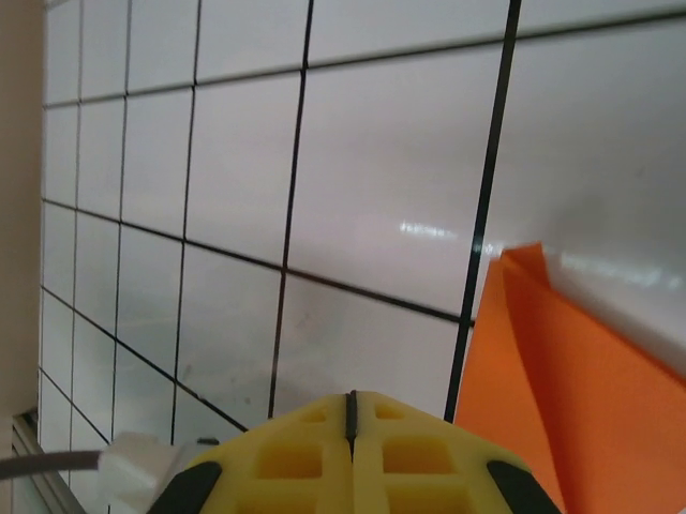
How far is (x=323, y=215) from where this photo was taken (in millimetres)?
201

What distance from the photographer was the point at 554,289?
0.450ft

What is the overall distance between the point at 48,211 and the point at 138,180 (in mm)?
219

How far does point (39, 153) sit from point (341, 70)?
455 millimetres

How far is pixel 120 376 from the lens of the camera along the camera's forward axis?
0.356 meters

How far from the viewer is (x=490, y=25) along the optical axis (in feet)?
0.483

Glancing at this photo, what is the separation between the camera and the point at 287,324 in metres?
0.220

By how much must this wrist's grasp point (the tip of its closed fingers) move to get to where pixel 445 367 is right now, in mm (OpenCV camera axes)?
(38, 7, 70)

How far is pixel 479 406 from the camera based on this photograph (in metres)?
0.154

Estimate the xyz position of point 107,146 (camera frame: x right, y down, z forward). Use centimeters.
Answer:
(-19.9, -9.8, 35.7)

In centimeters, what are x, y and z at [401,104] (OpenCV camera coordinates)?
(2.4, -6.4, 17.2)

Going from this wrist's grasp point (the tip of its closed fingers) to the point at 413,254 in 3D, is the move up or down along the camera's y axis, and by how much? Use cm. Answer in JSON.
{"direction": "up", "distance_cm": 3.7}

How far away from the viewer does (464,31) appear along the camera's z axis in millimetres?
153

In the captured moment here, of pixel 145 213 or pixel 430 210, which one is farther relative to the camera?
pixel 145 213

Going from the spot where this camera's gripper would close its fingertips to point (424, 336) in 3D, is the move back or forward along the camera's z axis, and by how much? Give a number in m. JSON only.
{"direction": "forward", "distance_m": 0.076}

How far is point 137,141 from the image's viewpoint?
320mm

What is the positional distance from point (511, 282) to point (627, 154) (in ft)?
0.167

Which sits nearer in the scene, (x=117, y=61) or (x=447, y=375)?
(x=447, y=375)

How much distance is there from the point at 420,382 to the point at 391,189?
0.080m

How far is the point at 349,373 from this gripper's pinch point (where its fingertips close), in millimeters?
103

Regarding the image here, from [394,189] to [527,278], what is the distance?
0.064 meters

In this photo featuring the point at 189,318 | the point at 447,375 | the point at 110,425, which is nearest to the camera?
the point at 447,375

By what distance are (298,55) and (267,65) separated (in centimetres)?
2.4

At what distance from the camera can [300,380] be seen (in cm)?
21.5

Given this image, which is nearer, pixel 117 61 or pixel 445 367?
pixel 445 367

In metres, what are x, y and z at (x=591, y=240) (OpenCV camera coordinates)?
(0.077, -0.007, 0.130)

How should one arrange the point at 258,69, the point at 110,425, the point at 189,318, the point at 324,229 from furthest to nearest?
1. the point at 110,425
2. the point at 189,318
3. the point at 258,69
4. the point at 324,229
